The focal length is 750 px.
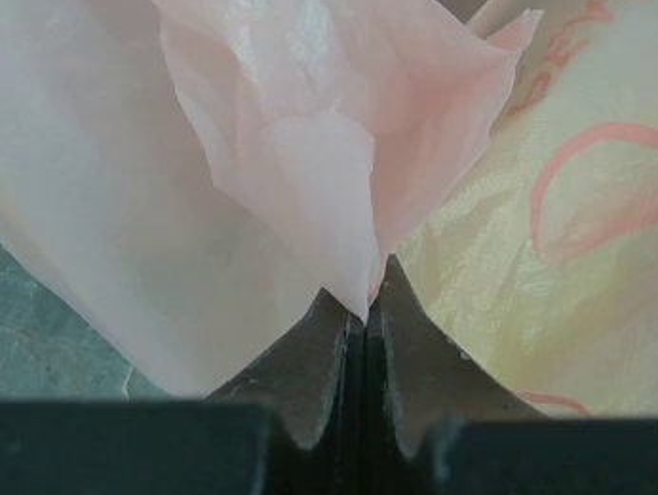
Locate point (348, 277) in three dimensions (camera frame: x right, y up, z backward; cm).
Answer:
(0.3, -0.5, -12.0)

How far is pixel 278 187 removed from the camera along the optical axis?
0.421 feet

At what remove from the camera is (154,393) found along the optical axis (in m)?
0.352

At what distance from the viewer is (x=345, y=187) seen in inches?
4.85

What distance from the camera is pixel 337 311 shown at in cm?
11.5

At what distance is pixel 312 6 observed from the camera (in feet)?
0.455

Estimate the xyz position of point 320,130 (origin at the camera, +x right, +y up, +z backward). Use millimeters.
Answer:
(-1, 20, -127)

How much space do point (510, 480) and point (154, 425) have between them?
1.6 centimetres

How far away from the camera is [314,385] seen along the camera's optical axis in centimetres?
8.7

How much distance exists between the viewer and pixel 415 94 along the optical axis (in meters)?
0.144

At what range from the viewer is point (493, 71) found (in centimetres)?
13.9

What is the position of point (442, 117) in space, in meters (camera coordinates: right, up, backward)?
(0.022, 0.026, -0.144)

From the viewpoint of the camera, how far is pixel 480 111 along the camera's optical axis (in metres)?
0.140
